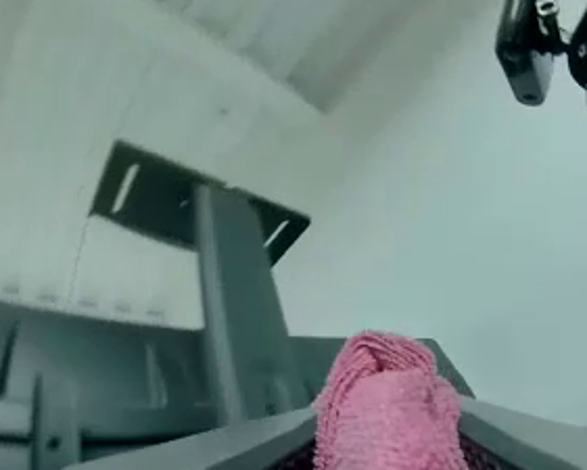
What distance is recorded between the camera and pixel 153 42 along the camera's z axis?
1107 mm

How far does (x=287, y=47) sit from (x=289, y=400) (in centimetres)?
141.9

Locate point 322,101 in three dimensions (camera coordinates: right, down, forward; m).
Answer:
(0.118, -0.632, 1.438)

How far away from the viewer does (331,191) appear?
1.221m

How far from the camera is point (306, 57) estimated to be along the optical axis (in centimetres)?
133.1

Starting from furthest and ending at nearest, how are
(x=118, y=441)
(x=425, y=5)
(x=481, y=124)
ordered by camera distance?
(x=425, y=5) > (x=481, y=124) > (x=118, y=441)

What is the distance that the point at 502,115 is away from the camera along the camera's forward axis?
735 millimetres

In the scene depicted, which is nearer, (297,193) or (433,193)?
(433,193)

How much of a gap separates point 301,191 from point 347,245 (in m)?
0.392

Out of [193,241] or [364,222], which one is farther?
[364,222]

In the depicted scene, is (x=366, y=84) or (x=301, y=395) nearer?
(x=301, y=395)

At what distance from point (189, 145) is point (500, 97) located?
4.281 feet

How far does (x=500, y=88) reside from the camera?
2.472 ft

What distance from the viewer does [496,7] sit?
0.822 meters

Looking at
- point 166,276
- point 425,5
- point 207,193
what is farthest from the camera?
point 166,276

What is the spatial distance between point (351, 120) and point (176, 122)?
77.0 cm

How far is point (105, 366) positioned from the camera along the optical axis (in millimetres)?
255

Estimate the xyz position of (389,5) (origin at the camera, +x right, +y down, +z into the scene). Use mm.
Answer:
(375, -1054, 1210)

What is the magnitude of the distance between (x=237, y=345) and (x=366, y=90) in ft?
4.110

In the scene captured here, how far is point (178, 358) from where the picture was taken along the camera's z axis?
30.2cm

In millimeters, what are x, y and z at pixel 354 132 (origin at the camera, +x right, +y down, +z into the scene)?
(227, -409, 1206)

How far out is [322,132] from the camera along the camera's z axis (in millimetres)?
1367

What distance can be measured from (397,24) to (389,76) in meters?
0.311
